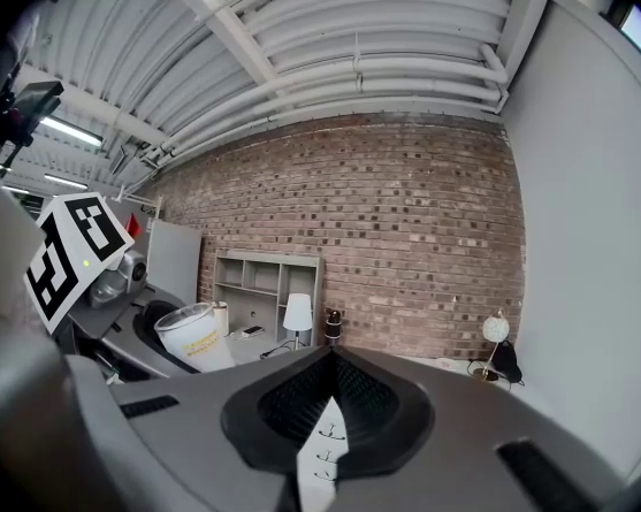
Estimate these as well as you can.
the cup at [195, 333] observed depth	0.1m.
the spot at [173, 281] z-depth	1.3m.
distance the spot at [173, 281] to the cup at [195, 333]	1.7m.
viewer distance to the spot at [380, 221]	1.1m.
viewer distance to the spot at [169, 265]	1.3m.
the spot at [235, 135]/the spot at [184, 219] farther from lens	The spot at [184, 219].
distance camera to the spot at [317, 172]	1.2m.
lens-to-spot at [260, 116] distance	1.3m.
